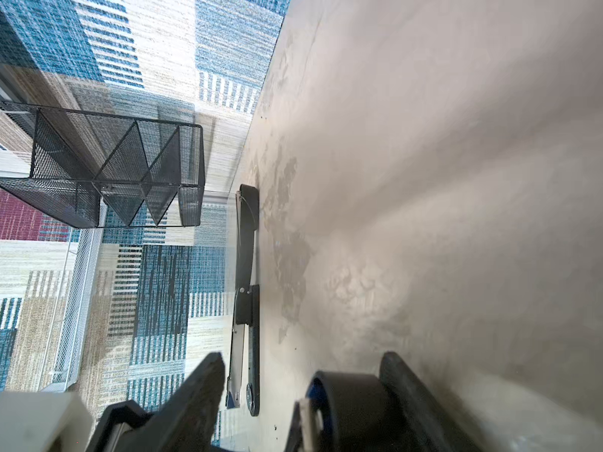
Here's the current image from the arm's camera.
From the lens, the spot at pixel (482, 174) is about 8.1 cm away.
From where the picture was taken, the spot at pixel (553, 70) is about 6.5 cm away.
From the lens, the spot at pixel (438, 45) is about 9.8 cm away.
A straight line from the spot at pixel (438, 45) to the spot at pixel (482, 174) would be 5.3 cm long.
